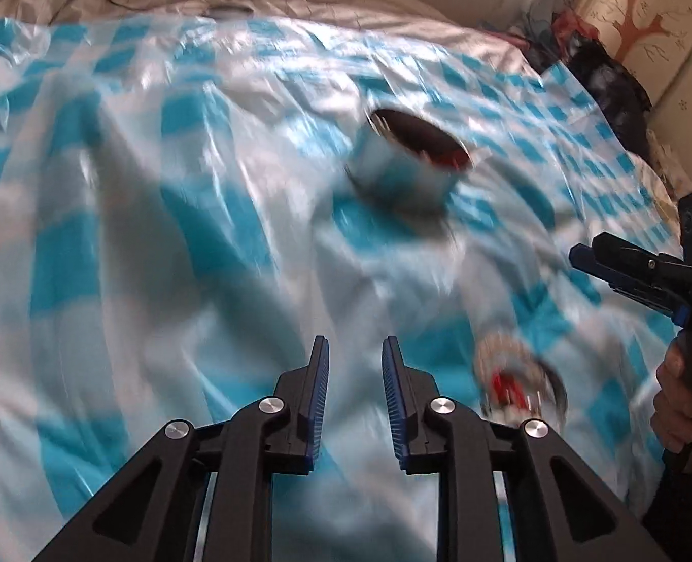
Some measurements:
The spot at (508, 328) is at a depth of 0.199 metres.
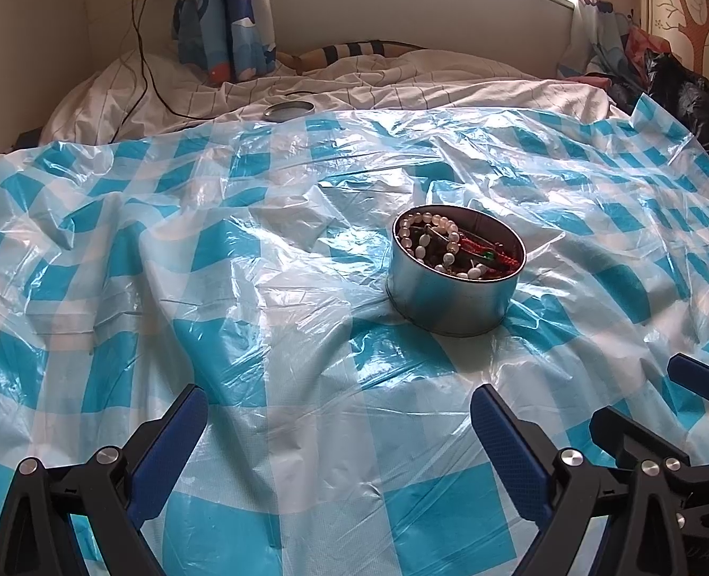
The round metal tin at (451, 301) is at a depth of 0.199 metres.
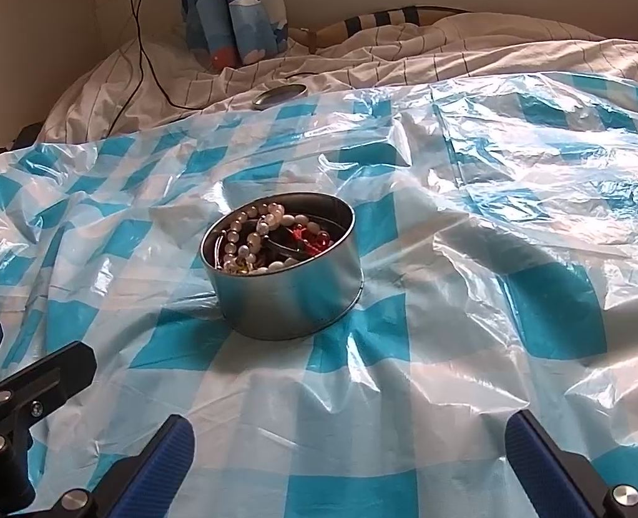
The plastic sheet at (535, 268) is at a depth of 0.190 metres.
